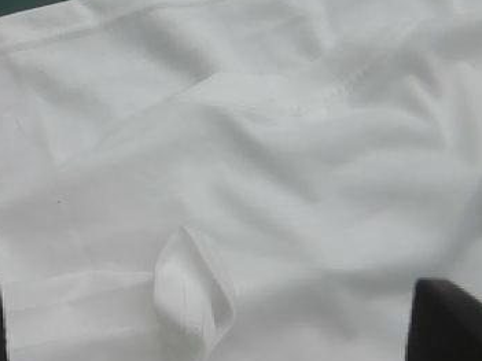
The gripper must shift which way to line up with the T-shirt @ (322, 128), left or right?
right

